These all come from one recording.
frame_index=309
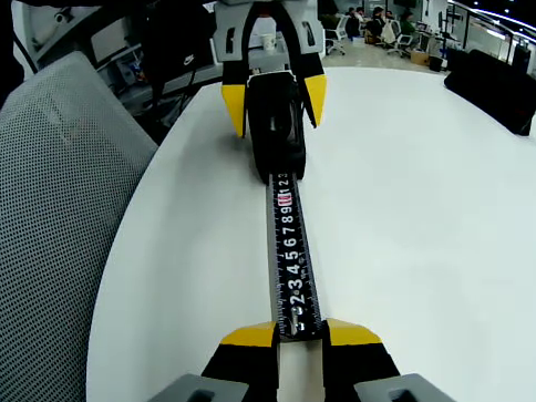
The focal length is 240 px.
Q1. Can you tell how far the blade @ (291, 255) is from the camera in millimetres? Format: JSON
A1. {"value_mm": 145}

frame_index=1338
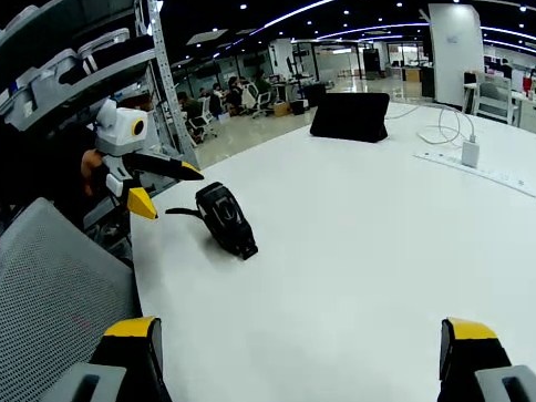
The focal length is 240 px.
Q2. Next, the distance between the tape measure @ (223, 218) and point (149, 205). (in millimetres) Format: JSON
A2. {"value_mm": 97}

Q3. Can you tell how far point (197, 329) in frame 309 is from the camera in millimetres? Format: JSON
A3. {"value_mm": 128}

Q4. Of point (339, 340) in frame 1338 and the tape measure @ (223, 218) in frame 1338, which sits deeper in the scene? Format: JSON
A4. {"value": "tape measure @ (223, 218) in frame 1338"}

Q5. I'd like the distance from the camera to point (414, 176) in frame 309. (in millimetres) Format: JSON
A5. {"value_mm": 191}

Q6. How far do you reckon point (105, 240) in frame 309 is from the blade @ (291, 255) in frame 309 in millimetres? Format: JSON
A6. {"value_mm": 208}

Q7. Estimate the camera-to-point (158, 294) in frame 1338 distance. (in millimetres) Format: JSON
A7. {"value_mm": 283}

